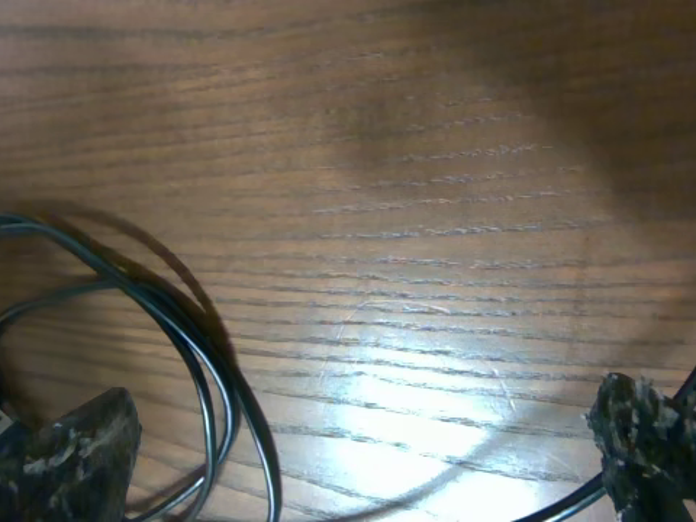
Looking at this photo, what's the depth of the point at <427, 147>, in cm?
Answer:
14.7 cm
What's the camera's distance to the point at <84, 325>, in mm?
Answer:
210 mm
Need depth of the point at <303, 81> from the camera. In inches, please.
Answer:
6.1 in
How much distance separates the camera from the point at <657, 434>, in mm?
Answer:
75 mm
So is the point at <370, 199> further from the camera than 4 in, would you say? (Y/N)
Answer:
Y
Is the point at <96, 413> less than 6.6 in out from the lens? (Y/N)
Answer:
Y
